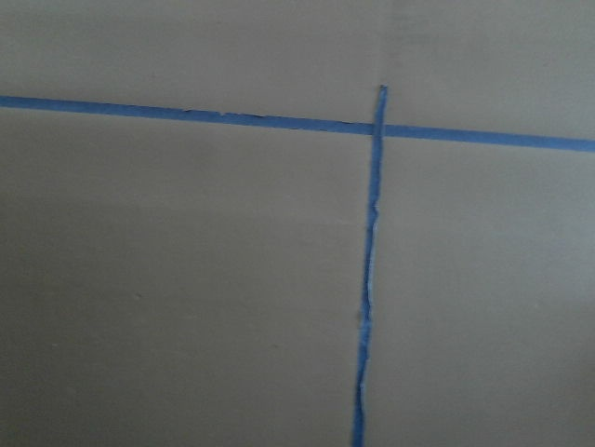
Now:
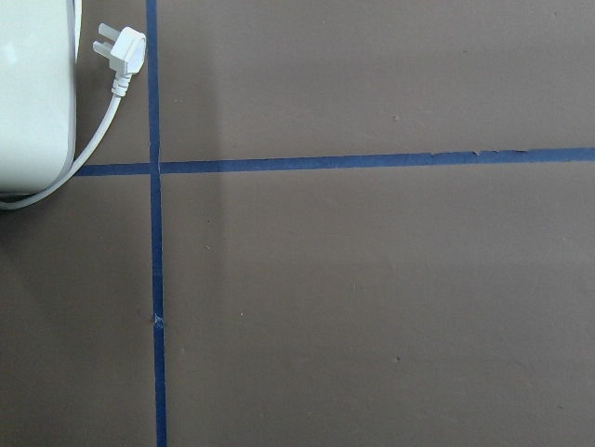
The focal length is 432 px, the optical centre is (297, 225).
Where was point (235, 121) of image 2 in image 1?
[8, 60]
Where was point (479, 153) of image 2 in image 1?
[223, 114]
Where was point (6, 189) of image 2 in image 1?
out of view
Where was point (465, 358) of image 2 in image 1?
[197, 298]
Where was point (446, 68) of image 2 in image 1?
[203, 34]
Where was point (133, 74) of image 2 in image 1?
out of view
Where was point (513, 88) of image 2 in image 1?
[257, 59]
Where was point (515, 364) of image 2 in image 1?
[240, 305]
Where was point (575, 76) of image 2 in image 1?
[309, 55]
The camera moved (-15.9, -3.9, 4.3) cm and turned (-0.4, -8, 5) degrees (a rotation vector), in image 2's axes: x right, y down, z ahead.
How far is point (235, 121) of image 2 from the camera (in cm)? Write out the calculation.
Match in image 1: (8, 60)
Lens distortion: small
Corrected for the turn = (8, 60) rotated by (0.4, 8, -5) degrees = (76, 91)
Parallax in x = 76 − 235 = -159 px
Pixels from centre = 76 − 297 = -221 px
Depth = (focal length × move right − pixels from centre × move ahead) ÷ parallax = (432 × (-15.9) − (-221) × 4.3) ÷ (-159) = (-6868.8 − (-950.3)) ÷ (-159) = -5918.5 ÷ (-159) = 37.2 cm
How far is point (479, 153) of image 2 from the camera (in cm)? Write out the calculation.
Match in image 1: (223, 114)
Lens distortion: small
Corrected for the turn = (223, 114) rotated by (0.4, 8, -5) degrees = (275, 117)
Parallax in x = 275 − 479 = -204 px
Pixels from centre = 275 − 297 = -22 px
Depth = (focal length × move right − pixels from centre × move ahead) ÷ parallax = (432 × (-15.9) − (-22) × 4.3) ÷ (-204) = (-6868.8 − (-94.6)) ÷ (-204) = -6774.2 ÷ (-204) = 33.2 cm
